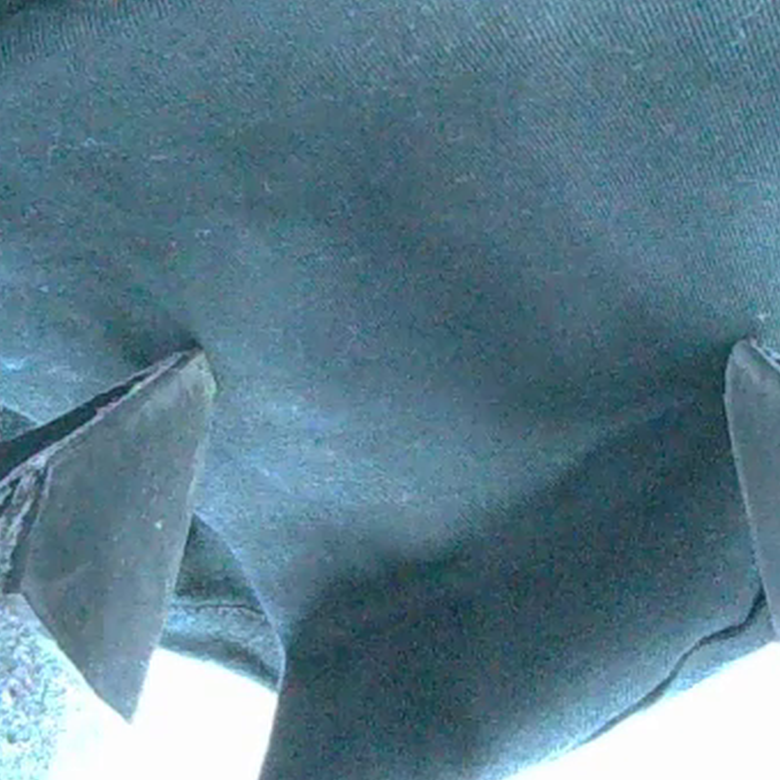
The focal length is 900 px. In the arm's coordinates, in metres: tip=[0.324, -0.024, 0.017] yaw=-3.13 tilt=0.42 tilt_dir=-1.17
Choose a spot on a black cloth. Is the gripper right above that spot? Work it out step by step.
Black cloth: at (470, 65)
Spot straight below the gripper: (464, 371)
Offset right in the picture ≈ 0.004 m
Offset up in the picture ≈ 0.055 m
Picture right, in the arm's axes = (cos(yaw), sin(yaw)) = (cos(-3.13), sin(-3.13)) = (-1.000, -0.012)
Picture up, in the arm's axes = (-sin(yaw), cos(yaw)) = (0.012, -1.000)
Move = offset right × picture right + offset up × picture up = 0.004 × (-1.000, -0.012) + 0.055 × (0.012, -1.000) = (-0.003, -0.055) m
Target = tip + move = (0.324, -0.024) + (-0.003, -0.055) = (0.321, -0.079) m
Length of the move = √((-0.003)² + (-0.055)²) = 0.055 m
Lined up (within 0.02 m)? 0.055 ≥ 0.02, so no
